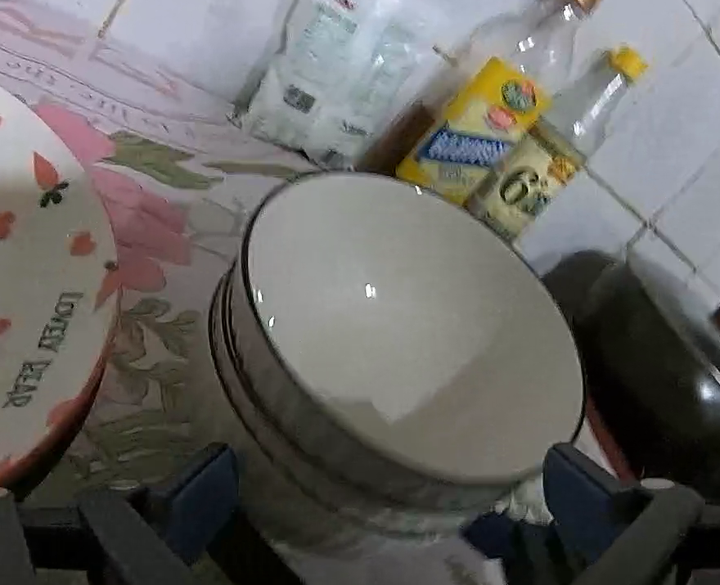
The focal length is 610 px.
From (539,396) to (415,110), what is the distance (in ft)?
1.161

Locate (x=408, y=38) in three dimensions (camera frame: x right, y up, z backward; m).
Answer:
(0.037, 0.198, -0.448)

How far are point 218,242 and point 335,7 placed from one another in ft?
0.683

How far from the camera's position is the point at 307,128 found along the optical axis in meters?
0.442

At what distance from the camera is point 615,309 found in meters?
0.533

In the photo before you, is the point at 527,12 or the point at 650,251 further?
the point at 650,251

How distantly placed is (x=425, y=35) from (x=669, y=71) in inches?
10.82

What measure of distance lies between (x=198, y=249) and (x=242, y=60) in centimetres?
22.1

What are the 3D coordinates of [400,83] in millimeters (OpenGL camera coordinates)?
(31, 166, -466)

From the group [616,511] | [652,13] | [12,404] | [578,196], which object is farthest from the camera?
[578,196]

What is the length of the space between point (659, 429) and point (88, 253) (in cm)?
48.2

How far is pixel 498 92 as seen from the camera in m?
0.452

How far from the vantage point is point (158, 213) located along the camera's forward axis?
29.9 centimetres

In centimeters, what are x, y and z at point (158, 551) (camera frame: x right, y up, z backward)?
(-2.8, -3.6, -7.7)

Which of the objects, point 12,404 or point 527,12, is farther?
point 527,12

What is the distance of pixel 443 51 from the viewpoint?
1.577 feet

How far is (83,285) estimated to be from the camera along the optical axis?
17.4cm

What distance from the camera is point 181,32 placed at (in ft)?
1.390

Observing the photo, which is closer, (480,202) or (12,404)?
(12,404)

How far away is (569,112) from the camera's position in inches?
20.01

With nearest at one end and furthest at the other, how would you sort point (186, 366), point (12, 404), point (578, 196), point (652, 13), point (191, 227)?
point (12, 404) → point (186, 366) → point (191, 227) → point (652, 13) → point (578, 196)

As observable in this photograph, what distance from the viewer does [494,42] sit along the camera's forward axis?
453 mm

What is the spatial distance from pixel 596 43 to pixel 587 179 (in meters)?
0.156
